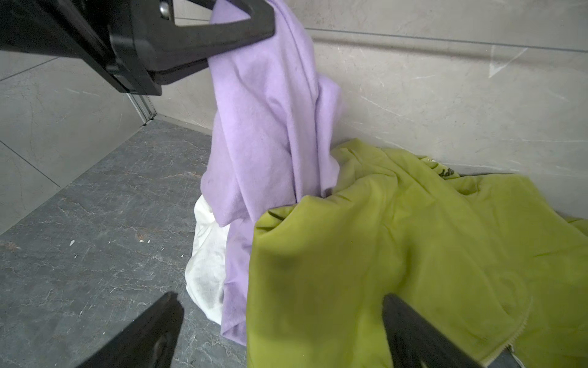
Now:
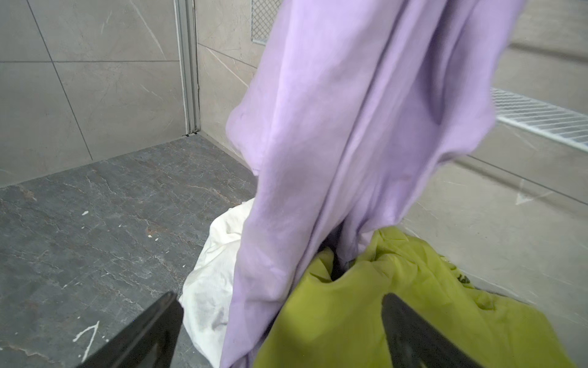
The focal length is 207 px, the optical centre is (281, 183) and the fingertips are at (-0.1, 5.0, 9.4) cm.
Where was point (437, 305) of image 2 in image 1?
[422, 208]
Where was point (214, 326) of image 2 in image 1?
[221, 299]
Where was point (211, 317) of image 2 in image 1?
[217, 293]
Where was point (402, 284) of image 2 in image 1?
[381, 202]
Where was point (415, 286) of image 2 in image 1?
[399, 197]
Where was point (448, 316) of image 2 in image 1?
[433, 214]
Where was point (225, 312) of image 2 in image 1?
[224, 282]
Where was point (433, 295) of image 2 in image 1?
[418, 200]
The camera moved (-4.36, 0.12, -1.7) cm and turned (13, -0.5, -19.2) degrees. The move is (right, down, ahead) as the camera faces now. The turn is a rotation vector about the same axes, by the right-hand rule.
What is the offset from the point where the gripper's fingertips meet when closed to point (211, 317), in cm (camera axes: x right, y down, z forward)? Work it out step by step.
Same point in image 1: (217, 293)
Lens distortion: small
Corrected for the turn = (217, 293) rotated by (-13, 0.5, 19.2) degrees = (164, 328)
Disparity in x = 164 - 211 = -47 px
Pixels from centre = 164 - 281 = -117 px
Depth = (focal length · move right - pixels from centre · move ahead) / disparity = (207 · (-4.36) - (-117) · (-1.7)) / (-47) = (-902.52 - 198.9) / (-47) = -1101.42 / (-47) = 23.4 cm
Right of the camera ≈ -7.9 cm
Down from the camera ≈ 14.2 cm
Offset = (right, down, depth) - fingertips = (-7.9, 14.2, 23.4) - (-0.1, 5.0, 9.4) = (-7.8, 9.2, 14.0) cm
Between the fingers? no
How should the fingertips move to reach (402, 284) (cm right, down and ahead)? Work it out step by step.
Same point in image 1: (381, 202)
Lens distortion: small
Corrected for the turn = (381, 202) rotated by (-13, 0.5, 19.2) degrees = (369, 286)
Disparity in x = 369 - 402 = -33 px
Pixels from centre = 369 - 281 = 88 px
Depth = (focal length · move right - pixels from centre · move ahead) / disparity = (207 · (-4.36) - 88 · (-1.7)) / (-33) = (-902.52 - (-149.6)) / (-33) = -752.92 / (-33) = 22.8 cm
Right of the camera ≈ 13.5 cm
Down from the camera ≈ 10.5 cm
Offset = (right, down, depth) - fingertips = (13.5, 10.5, 22.8) - (-0.1, 5.0, 9.4) = (13.6, 5.5, 13.4) cm
Between the fingers? no
